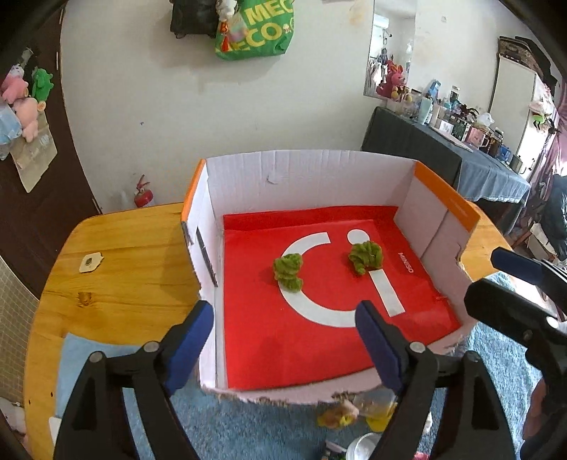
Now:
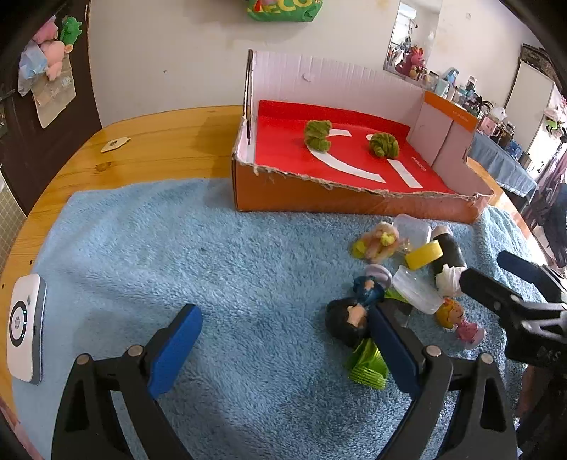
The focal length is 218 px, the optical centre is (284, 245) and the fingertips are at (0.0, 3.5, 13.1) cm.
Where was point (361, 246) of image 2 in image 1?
[323, 421]
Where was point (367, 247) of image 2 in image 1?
[328, 423]
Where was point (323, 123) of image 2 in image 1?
[291, 262]
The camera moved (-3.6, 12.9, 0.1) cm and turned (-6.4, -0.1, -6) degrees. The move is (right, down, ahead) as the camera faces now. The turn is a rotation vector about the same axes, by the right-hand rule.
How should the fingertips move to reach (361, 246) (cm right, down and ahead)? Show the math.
Match in image 1: (323, 421)
Lens distortion: too large to triangulate
Depth ~ 14.4 cm
Right of the camera ~ 5.3 cm
Down from the camera ~ 0.1 cm
Offset = (right, down, depth) - fingertips = (5.3, 0.1, 14.4) - (0.0, 3.5, 13.1) = (5.3, -3.4, 1.3) cm
If I closed now, would that point be between the fingertips? no
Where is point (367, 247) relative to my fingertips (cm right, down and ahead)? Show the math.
Match in image 1: (328, 423)
Lens distortion: too large to triangulate
Depth ~ 14.2 cm
Right of the camera ~ 5.7 cm
Down from the camera ~ 0.1 cm
Offset = (right, down, depth) - fingertips = (5.7, 0.1, 14.2) - (0.0, 3.5, 13.1) = (5.7, -3.4, 1.1) cm
If I closed now, would that point be between the fingertips? no
